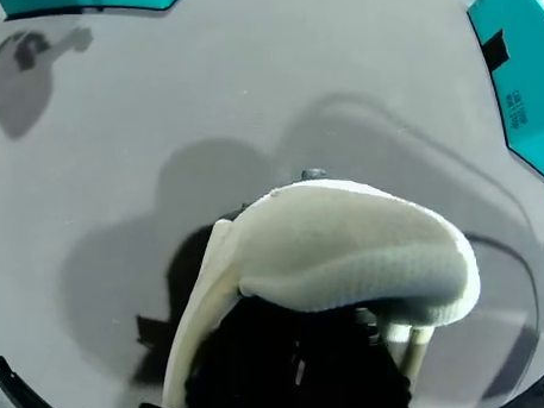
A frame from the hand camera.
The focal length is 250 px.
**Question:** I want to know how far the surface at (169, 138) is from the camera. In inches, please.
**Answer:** 5.9 in

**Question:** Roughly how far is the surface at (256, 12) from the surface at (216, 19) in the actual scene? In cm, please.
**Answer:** 3.7 cm

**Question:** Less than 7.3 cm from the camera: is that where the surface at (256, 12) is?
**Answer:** no

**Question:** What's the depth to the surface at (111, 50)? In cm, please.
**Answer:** 15.3 cm

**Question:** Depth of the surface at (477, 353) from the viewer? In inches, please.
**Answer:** 6.0 in

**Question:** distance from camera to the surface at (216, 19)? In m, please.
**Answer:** 0.170 m

